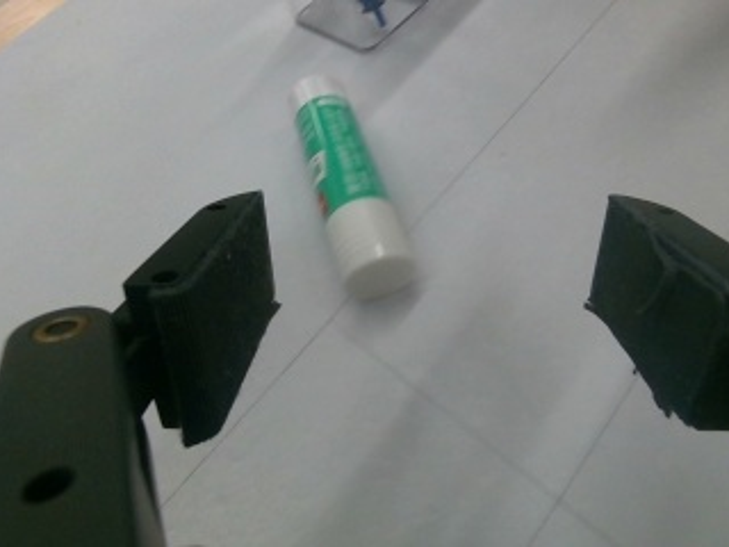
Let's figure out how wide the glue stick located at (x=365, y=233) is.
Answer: Around 0.023 m.
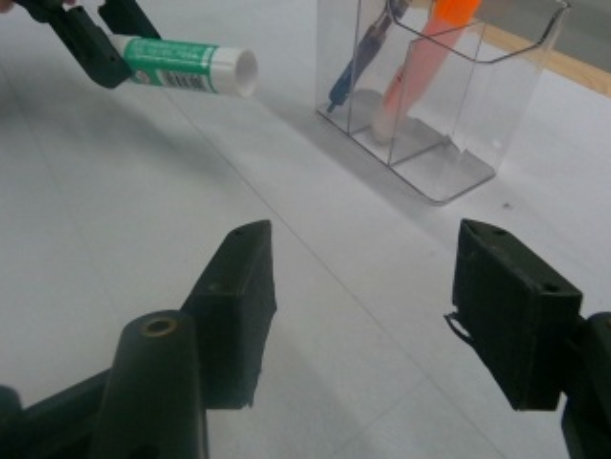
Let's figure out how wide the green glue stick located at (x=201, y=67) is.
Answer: Around 0.023 m.
